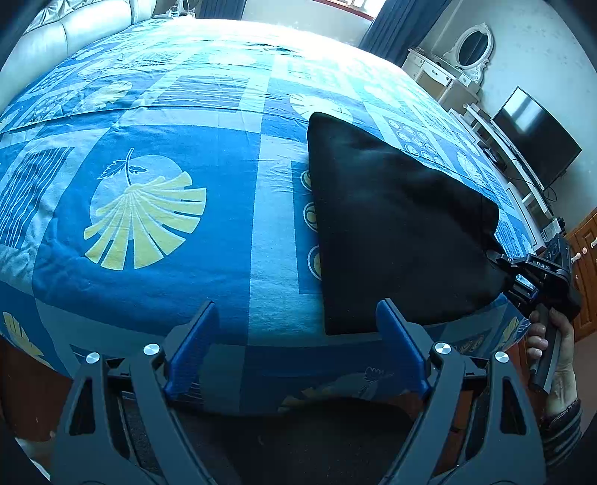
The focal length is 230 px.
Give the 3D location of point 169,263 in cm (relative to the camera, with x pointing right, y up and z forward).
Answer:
(-9.8, -1.7, 15.7)

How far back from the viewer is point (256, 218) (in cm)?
20.3

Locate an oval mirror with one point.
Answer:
(471, 49)

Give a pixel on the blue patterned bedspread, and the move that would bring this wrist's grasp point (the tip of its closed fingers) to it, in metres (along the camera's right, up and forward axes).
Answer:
[150,262], offset (-0.114, 0.019, 0.021)

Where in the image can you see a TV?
[537, 137]

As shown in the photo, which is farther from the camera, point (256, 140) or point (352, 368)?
point (256, 140)

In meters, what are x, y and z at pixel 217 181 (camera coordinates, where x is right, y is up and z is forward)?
(-0.078, 0.058, 0.211)

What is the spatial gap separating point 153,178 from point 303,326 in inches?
7.72

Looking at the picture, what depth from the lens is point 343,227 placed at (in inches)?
7.79

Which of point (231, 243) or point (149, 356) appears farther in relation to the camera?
point (231, 243)

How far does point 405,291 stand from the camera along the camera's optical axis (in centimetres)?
18.4

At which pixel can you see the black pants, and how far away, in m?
(392, 224), 0.211 m

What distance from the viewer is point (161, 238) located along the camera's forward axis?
0.164 m

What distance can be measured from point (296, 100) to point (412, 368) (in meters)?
0.415

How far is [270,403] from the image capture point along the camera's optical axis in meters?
0.196

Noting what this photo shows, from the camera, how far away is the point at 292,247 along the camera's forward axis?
19.9 centimetres

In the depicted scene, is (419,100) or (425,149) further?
(419,100)

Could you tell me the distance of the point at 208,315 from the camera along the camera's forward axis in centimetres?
10.0

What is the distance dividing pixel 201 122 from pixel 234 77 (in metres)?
0.194

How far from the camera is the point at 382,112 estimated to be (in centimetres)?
45.7

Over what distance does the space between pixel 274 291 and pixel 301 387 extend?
10.7cm
